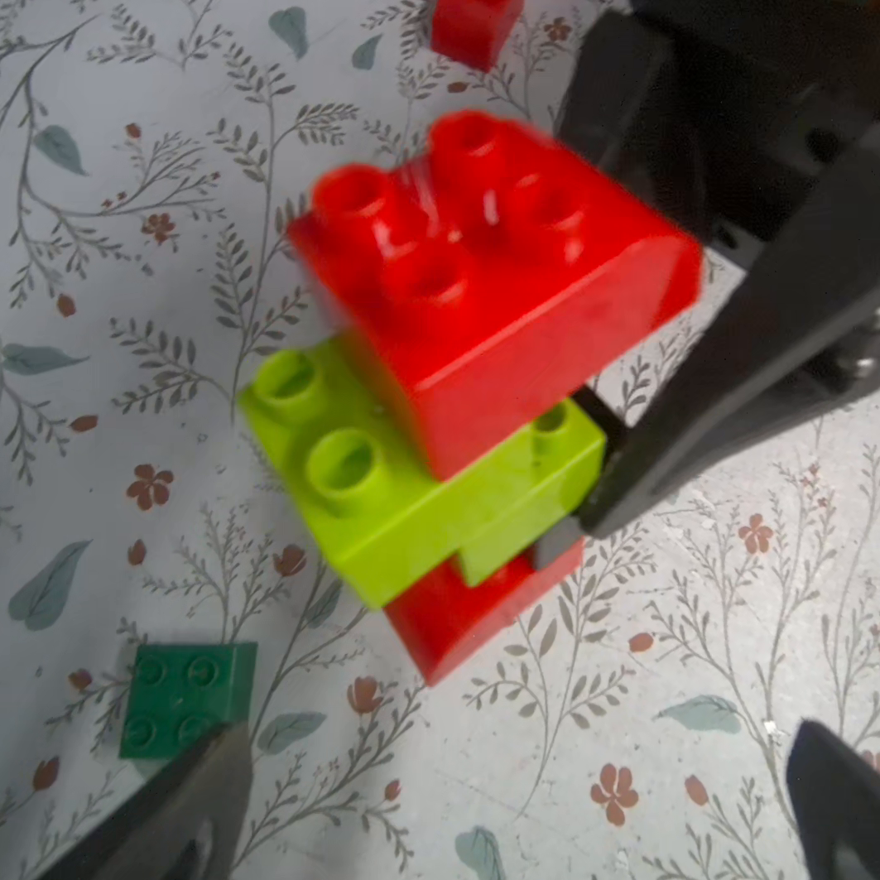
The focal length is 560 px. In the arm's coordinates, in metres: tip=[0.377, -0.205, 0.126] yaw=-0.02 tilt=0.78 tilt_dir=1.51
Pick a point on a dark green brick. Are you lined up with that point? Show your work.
Dark green brick: at (189, 699)
Where the gripper would land, going straight down: (497, 683)
Offset right in the picture ≈ -0.098 m
Offset up in the picture ≈ -0.003 m
Picture right, in the arm's axes = (cos(yaw), sin(yaw)) = (cos(-0.02), sin(-0.02)) = (1.000, -0.020)
Picture up, in the arm's axes = (-sin(yaw), cos(yaw)) = (0.020, 1.000)
Move = offset right * picture right + offset up * picture up = -0.098 * (1.000, -0.020) + (-0.003) * (0.020, 1.000) = (-0.098, -0.001) m
Target = tip + move = (0.377, -0.205) + (-0.098, -0.001) = (0.279, -0.206) m
Distance to move = sqrt((-0.098)^2 + (-0.001)^2) = 0.098 m
Lined up (within 0.02 m)? 0.098 >= 0.02, so no
